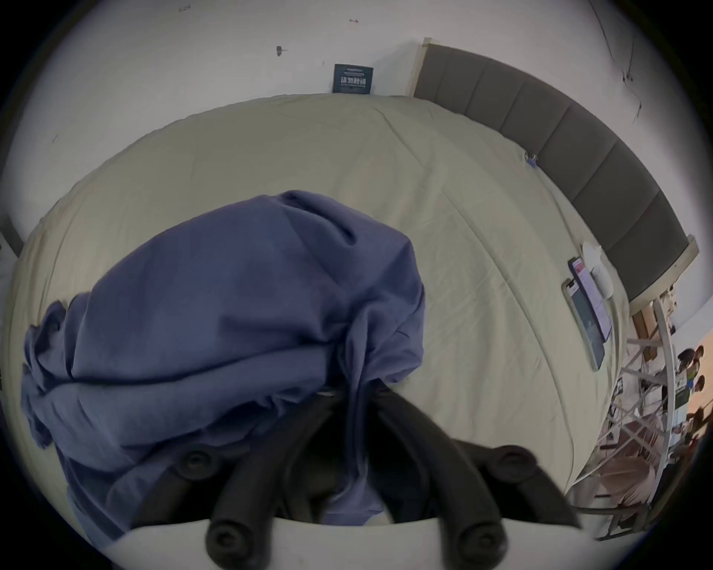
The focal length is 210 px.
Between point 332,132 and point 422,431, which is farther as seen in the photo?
point 332,132

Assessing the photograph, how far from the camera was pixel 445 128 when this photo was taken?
16.02 inches

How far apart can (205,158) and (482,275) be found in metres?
0.375

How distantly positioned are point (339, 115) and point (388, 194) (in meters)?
0.288

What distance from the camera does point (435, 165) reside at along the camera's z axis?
0.893 feet

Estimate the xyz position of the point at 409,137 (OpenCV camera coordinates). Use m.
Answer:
(0.097, -0.271, 0.316)

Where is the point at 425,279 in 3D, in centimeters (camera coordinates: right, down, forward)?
(5.5, -0.5, 16.4)

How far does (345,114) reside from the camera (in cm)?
34.7

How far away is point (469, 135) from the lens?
16.14 inches

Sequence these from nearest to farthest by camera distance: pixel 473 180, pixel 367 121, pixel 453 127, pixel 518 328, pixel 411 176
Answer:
pixel 518 328 → pixel 411 176 → pixel 473 180 → pixel 367 121 → pixel 453 127

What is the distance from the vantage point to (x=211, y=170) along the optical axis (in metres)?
0.194

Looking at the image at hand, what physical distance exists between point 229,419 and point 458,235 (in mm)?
251

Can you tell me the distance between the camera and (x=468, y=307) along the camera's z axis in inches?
6.31

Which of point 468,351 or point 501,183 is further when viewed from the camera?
point 501,183

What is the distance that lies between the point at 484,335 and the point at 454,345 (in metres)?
0.035

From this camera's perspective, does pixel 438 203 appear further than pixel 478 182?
No

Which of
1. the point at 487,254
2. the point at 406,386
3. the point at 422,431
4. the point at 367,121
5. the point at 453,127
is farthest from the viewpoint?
the point at 453,127

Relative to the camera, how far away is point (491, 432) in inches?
4.39

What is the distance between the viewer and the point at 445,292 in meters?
0.163

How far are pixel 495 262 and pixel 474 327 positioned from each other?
3.58 inches

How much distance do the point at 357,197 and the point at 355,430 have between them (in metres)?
0.193

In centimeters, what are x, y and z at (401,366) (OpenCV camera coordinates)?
(2.7, 4.8, 11.9)

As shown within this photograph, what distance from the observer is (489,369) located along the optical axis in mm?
137
